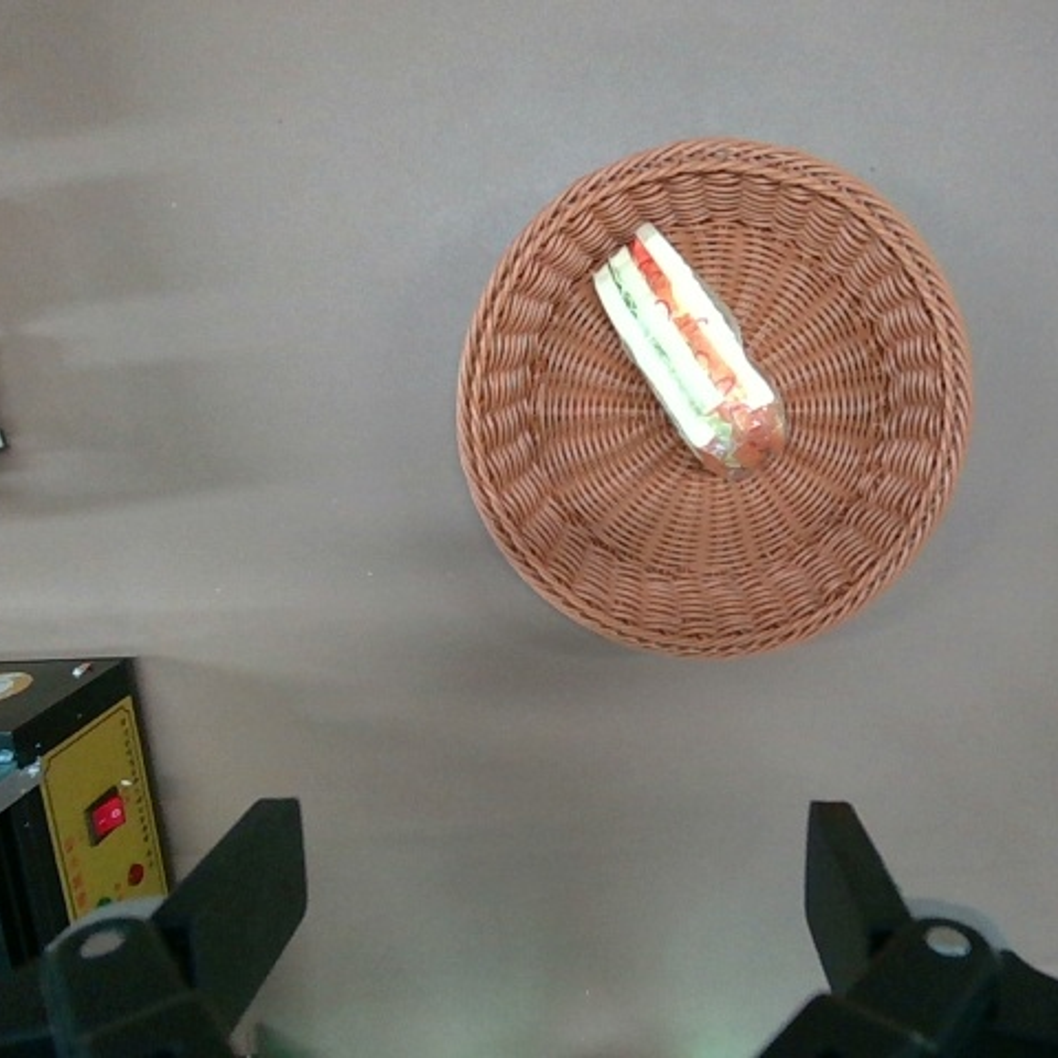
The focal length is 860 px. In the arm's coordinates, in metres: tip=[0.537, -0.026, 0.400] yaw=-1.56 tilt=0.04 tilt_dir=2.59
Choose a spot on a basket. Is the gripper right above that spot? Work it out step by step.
Basket: pixel (578, 532)
Going straight down, the gripper lands at: (614, 503)
Offset right in the image ≈ -0.022 m
Offset up in the image ≈ -0.018 m
Image right, in the arm's axes = (cos(yaw), sin(yaw)) = (cos(-1.56), sin(-1.56)) = (0.011, -1.000)
Image up, in the arm's axes = (-sin(yaw), cos(yaw)) = (1.000, 0.011)
Move = offset right × image right + offset up × image up = -0.022 × (0.011, -1.000) + (-0.018) × (1.000, 0.011) = (-0.018, 0.022) m
Target = tip + move = (0.537, -0.026) + (-0.018, 0.022) = (0.519, -0.004) m
Length of the move = √((-0.018)² + 0.022²) = 0.028 m
Lined up (within 0.02 m)? 0.028 ≥ 0.02, so no
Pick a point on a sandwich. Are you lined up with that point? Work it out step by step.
Sandwich: pixel (686, 355)
Going straight down, the gripper lands at: (614, 503)
Offset right in the image ≈ 0.040 m
Offset up in the image ≈ 0.090 m
Image right, in the arm's axes = (cos(yaw), sin(yaw)) = (cos(-1.56), sin(-1.56)) = (0.011, -1.000)
Image up, in the arm's axes = (-sin(yaw), cos(yaw)) = (1.000, 0.011)
Move = offset right × image right + offset up × image up = 0.040 × (0.011, -1.000) + 0.090 × (1.000, 0.011) = (0.090, -0.039) m
Target = tip + move = (0.537, -0.026) + (0.090, -0.039) = (0.627, -0.065) m
Length of the move = √(0.090² + (-0.039)²) = 0.098 m
Lined up (within 0.02 m)? 0.098 ≥ 0.02, so no
